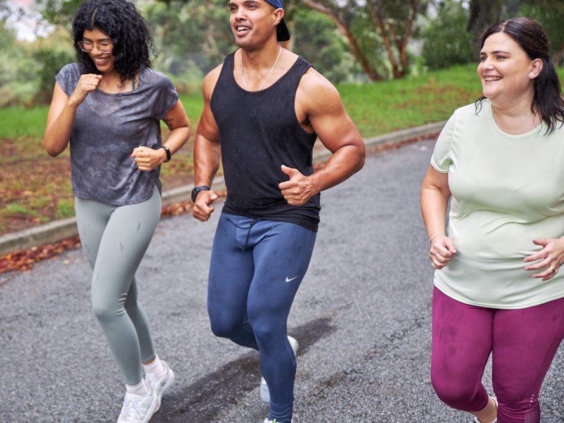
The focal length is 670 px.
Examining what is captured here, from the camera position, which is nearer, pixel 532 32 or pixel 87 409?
pixel 532 32

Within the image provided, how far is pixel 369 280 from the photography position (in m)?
5.40

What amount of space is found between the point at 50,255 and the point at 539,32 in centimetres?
526

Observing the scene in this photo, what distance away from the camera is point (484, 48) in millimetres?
2483

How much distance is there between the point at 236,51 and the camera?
3.22m

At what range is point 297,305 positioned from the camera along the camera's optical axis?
504 cm

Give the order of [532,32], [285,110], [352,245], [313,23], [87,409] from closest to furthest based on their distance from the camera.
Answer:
[532,32] → [285,110] → [87,409] → [352,245] → [313,23]

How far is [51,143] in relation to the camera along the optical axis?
3313 mm

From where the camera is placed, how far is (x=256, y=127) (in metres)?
2.98

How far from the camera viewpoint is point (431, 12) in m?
29.1

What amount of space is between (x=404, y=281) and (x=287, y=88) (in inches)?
109

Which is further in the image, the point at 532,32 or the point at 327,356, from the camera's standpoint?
the point at 327,356

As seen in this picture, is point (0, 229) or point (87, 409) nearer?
point (87, 409)

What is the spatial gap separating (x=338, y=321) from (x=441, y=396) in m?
2.03

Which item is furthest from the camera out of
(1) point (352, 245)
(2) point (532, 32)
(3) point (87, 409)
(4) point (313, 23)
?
(4) point (313, 23)

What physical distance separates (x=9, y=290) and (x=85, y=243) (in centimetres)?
253

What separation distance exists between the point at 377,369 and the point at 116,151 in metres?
1.93

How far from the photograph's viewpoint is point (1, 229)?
6808 mm

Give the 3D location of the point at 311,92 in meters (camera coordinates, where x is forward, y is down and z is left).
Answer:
(2.93, -0.52, -0.13)

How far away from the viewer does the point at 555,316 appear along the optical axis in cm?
250

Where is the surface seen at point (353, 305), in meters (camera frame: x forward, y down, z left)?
(4.94, 0.69, -0.53)

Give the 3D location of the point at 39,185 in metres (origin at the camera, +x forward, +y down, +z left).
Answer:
(8.49, -0.33, 3.09)

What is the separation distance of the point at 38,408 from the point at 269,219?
179 centimetres
